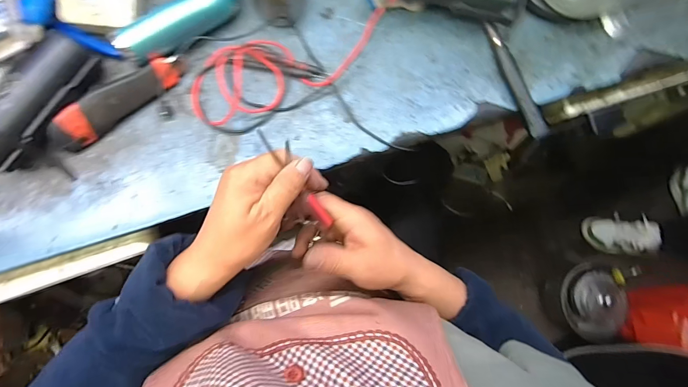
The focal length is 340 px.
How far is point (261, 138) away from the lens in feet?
1.305

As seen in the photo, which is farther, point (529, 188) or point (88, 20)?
point (529, 188)

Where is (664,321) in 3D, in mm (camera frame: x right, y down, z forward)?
(975, 389, 1030)

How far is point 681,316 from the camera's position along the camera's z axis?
100.2 cm

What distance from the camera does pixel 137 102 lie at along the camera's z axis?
387 mm

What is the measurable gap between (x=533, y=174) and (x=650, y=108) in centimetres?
39.6

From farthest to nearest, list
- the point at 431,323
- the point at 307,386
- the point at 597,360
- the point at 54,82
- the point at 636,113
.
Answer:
the point at 636,113 → the point at 597,360 → the point at 54,82 → the point at 431,323 → the point at 307,386

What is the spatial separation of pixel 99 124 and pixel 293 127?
211 mm

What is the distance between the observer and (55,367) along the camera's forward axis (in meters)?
0.302

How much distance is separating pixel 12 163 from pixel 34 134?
0.035m

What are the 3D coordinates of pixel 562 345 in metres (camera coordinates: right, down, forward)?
(0.742, 0.515, 1.148)

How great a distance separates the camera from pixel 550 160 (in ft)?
4.136

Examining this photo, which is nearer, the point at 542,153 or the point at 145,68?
the point at 145,68

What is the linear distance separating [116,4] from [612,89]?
636 millimetres

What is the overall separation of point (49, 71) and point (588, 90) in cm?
63.1

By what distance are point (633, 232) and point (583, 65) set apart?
102.8cm

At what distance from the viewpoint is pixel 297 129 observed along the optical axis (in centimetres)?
40.4

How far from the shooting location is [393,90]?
1.378 ft

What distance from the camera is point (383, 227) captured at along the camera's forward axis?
361 millimetres

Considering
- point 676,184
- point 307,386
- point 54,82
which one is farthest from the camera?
point 676,184

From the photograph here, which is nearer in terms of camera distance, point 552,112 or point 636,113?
point 552,112

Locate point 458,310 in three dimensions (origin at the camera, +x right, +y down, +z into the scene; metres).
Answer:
(0.126, 0.130, 0.375)

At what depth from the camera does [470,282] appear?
394 mm
